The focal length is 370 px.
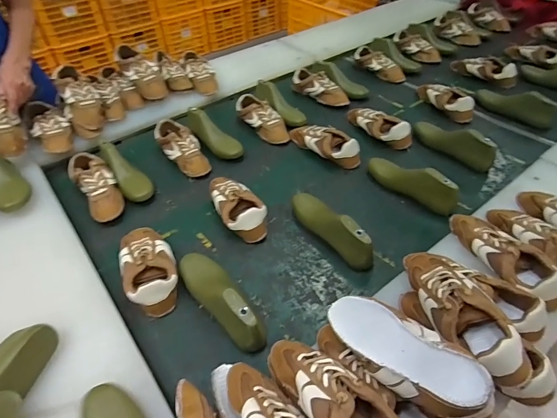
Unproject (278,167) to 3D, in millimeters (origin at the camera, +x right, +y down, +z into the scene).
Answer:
(0, -117, 1022)

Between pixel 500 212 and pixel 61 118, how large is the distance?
1.156 m

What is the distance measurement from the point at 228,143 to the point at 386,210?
464 millimetres

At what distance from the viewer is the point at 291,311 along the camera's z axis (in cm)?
70.7

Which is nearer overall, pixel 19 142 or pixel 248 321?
pixel 248 321

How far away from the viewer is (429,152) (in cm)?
103.1

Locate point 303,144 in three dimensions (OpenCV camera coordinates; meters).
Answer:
(0.071, -0.186, 1.051)

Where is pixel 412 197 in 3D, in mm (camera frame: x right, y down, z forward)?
(330, -28, 900)

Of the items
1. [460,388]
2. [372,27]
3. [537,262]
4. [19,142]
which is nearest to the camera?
[460,388]

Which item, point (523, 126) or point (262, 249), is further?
point (523, 126)

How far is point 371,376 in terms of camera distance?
0.504 metres

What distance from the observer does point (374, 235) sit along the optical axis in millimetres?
978

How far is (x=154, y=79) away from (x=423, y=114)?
2.990ft

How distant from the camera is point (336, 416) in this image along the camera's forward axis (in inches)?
16.36

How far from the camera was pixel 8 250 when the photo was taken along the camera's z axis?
73.8 cm

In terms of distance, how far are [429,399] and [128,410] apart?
0.402 m

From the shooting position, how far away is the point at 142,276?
0.710 metres

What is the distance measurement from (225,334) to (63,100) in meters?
0.859

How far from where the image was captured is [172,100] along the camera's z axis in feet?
3.764

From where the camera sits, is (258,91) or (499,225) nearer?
(499,225)

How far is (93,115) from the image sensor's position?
1033 millimetres

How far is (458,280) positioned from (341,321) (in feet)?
0.605

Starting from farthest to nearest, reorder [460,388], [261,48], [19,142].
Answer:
[261,48] > [19,142] > [460,388]
